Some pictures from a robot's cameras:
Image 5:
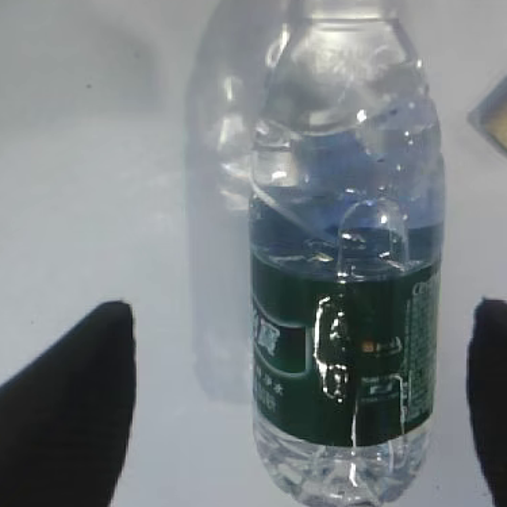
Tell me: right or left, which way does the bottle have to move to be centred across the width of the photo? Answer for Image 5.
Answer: Left.
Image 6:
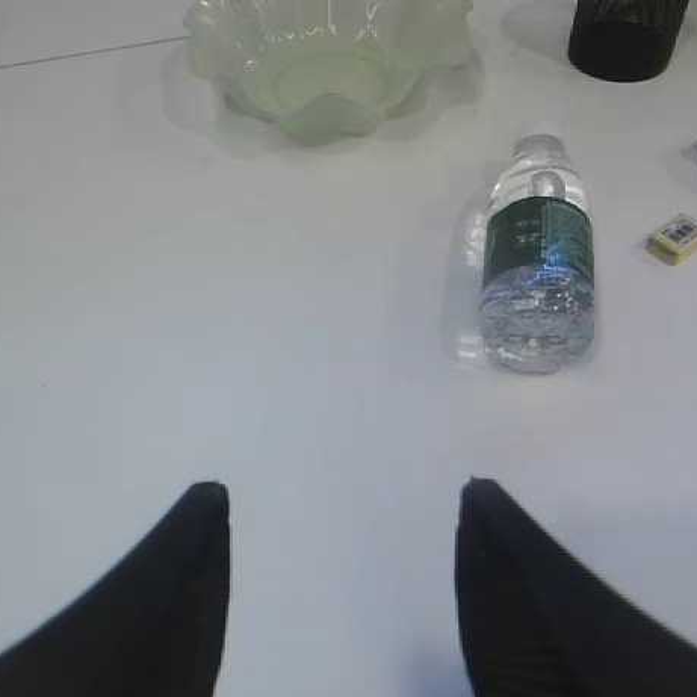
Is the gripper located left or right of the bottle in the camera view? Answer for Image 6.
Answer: Left.
